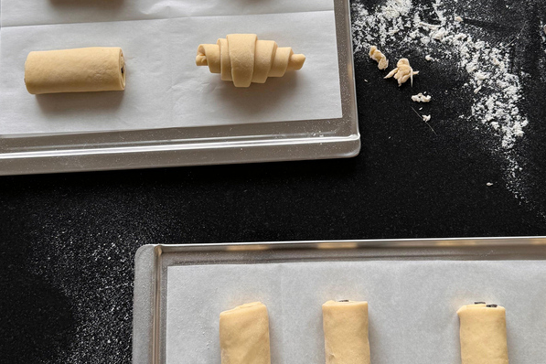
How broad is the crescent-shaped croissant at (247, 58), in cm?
4.7 cm
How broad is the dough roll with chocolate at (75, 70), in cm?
3.8 cm
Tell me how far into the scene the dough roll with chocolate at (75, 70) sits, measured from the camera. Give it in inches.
23.5 in
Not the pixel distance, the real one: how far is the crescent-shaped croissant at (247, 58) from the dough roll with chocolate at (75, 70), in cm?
15.5 cm
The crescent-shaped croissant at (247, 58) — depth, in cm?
58.7 cm
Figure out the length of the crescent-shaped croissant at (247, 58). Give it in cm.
9.7 cm
